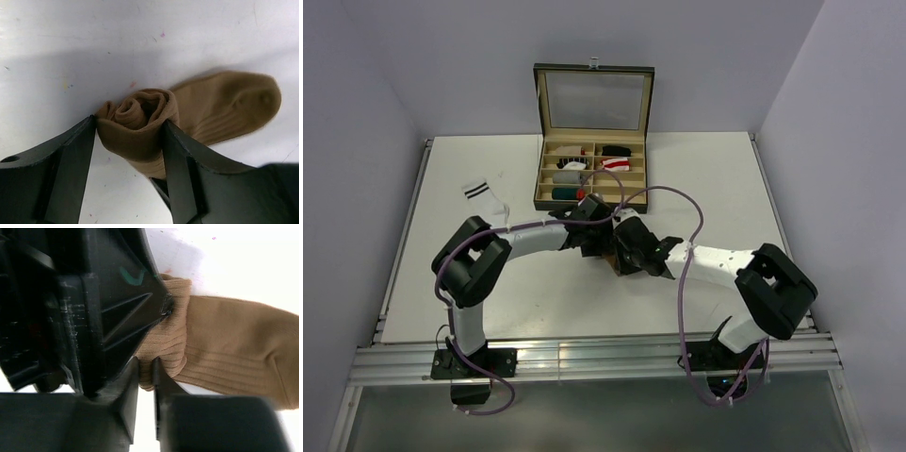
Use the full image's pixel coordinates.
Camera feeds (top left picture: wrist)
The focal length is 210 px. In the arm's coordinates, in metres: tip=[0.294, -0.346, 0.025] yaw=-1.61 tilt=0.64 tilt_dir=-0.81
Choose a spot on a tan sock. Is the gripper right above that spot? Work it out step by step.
Tan sock: pixel (233, 102)
Spot straight below the gripper: (127, 122)
Offset right in the image ≈ 0.101 m
Offset up in the image ≈ -0.004 m
Image right, in the arm's axes = (cos(yaw), sin(yaw)) = (cos(-1.61), sin(-1.61)) = (-0.039, -0.999)
Image up, in the arm's axes = (-sin(yaw), cos(yaw)) = (0.999, -0.039)
Move = offset right · image right + offset up · image up = 0.101 · (-0.039, -0.999) + (-0.004) · (0.999, -0.039) = (-0.008, -0.101) m
Target = tip + move = (0.294, -0.346) + (-0.008, -0.101) = (0.286, -0.447) m
Length of the move = √((-0.008)² + (-0.101)²) = 0.101 m
Lined up (within 0.02 m)? 0.101 ≥ 0.02, so no
